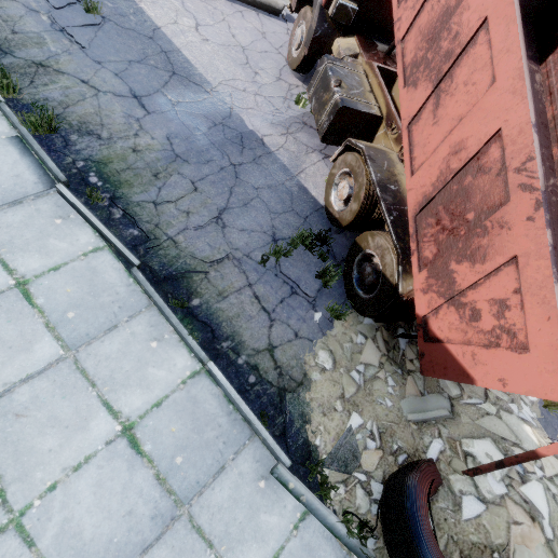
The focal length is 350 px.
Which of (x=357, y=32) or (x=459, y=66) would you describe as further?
(x=357, y=32)

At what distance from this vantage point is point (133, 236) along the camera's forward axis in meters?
4.76

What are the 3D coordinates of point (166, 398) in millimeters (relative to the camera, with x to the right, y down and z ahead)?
(-1244, 1329, 4049)

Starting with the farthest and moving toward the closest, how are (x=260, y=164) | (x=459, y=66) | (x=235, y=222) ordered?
(x=260, y=164), (x=235, y=222), (x=459, y=66)

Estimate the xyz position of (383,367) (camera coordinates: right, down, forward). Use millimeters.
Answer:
(1548, 1285, 5061)

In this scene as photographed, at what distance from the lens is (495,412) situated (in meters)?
4.92

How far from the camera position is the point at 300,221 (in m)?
5.94

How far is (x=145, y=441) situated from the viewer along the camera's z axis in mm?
3807

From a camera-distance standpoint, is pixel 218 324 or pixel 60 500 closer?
pixel 60 500

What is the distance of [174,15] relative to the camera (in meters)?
7.30

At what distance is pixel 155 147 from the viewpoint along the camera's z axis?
555 cm

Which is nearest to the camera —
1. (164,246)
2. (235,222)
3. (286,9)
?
(164,246)

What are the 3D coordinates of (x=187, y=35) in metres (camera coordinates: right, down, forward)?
(-1.93, -5.18, 7.16)

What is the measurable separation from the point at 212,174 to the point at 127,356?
10.3 ft

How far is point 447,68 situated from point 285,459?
4.63 m

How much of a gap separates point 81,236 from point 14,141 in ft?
5.38

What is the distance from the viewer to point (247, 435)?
4.17 meters

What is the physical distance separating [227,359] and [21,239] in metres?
2.83

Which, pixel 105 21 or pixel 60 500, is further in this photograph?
pixel 105 21

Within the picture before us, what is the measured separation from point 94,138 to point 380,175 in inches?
169

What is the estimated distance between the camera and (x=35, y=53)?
5534 mm

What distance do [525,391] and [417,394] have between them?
7.54 ft

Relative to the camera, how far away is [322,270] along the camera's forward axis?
5250 mm
